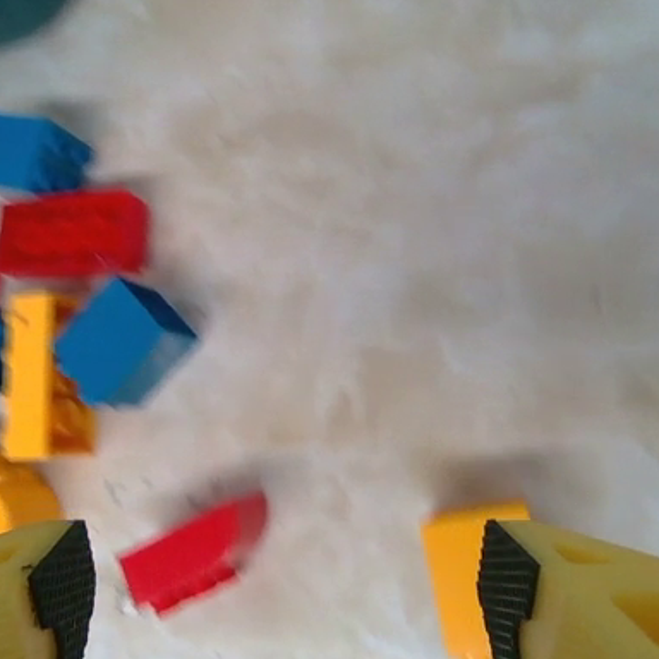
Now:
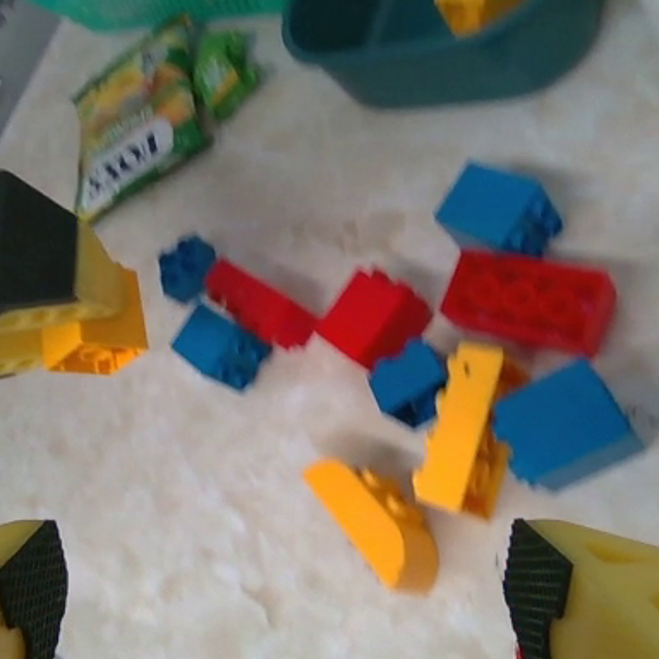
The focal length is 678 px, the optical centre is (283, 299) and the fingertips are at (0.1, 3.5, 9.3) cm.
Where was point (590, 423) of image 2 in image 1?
[134, 333]
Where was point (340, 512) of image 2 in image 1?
out of view
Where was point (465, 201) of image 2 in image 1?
out of view
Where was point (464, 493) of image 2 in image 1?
[48, 437]
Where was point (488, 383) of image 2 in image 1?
[41, 326]
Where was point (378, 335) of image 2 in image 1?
out of view
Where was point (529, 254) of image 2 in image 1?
[64, 190]
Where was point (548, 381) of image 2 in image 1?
[92, 308]
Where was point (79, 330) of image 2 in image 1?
out of view
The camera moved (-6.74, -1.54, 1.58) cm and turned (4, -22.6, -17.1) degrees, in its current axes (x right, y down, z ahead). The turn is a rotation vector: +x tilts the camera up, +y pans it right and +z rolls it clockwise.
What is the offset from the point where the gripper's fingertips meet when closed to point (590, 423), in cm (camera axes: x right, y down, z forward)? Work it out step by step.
Same point in image 1: (134, 333)
Lens distortion: small
Corrected for the turn = (134, 333) rotated by (-4, 22.6, 17.1) degrees = (391, 375)
Disparity in x = 391 − 590 = -199 px
Pixels from centre = 391 − 283 = 108 px
Depth = (focal length × move right − pixels from centre × move ahead) / disparity = (678 × (-6.74) − 108 × 1.58) / (-199) = (-4569.72 − 170.64) / (-199) = -4740.36 / (-199) = 23.8 cm
Right of the camera = (x − centre x) × depth / focal length = (590 − 283) × 23.8 / 678 = 10.8 cm
Down from the camera = (y − centre y) × depth / focal length = (423 − 299) × 23.8 / 678 = 4.4 cm
From the fingertips = (right, down, depth) − fingertips = (10.8, 4.4, 23.8) − (0.1, 3.5, 9.3) = (10.7, 0.9, 14.5) cm
Is that point where the fingertips would close? no
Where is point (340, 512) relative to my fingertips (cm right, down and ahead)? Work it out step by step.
Same point in image 1: out of view, so can't triangulate
Depth ≈ 27.6 cm
Right of the camera = (x − centre x) × depth / focal length = (340 − 283) × 27.6 / 678 = 2.3 cm
Down from the camera = (y − centre y) × depth / focal length = (512 − 299) × 27.6 / 678 = 8.7 cm
From the fingertips = (right, down, depth) − fingertips = (2.3, 8.7, 27.6) − (0.1, 3.5, 9.3) = (2.2, 5.2, 18.3) cm
Is that point where the fingertips would close? no
